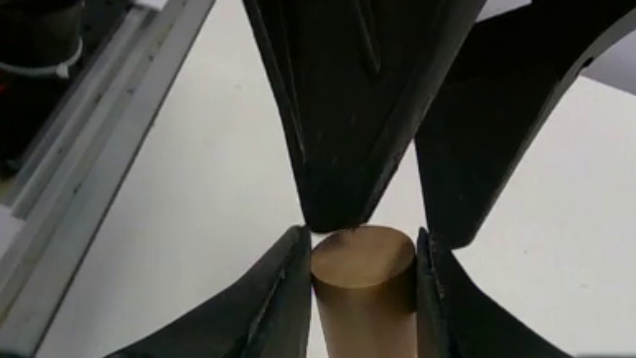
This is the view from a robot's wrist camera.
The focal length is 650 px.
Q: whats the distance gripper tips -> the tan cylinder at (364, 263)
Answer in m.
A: Around 0.011 m to the tan cylinder at (364, 263).
